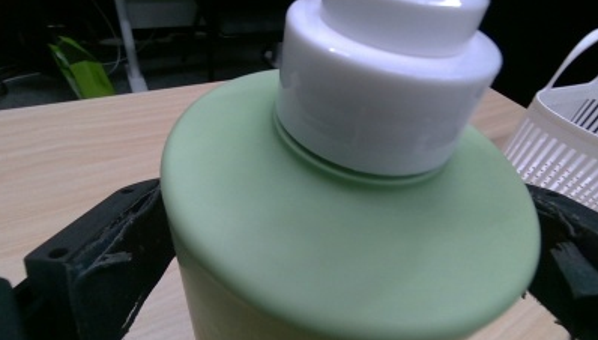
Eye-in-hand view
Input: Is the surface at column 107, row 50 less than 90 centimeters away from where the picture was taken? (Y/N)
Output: N
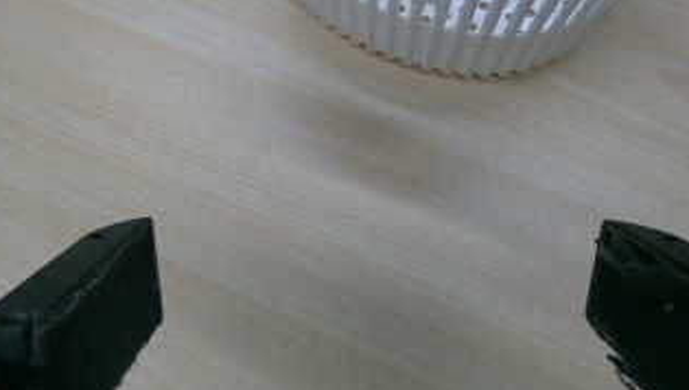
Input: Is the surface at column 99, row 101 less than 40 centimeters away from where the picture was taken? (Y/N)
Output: Y
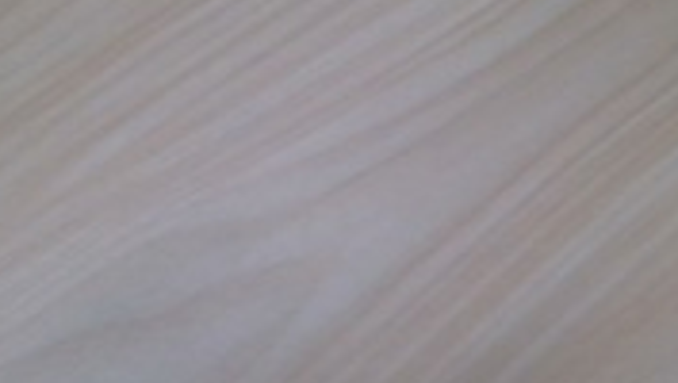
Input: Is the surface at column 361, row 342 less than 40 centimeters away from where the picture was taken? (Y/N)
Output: Y
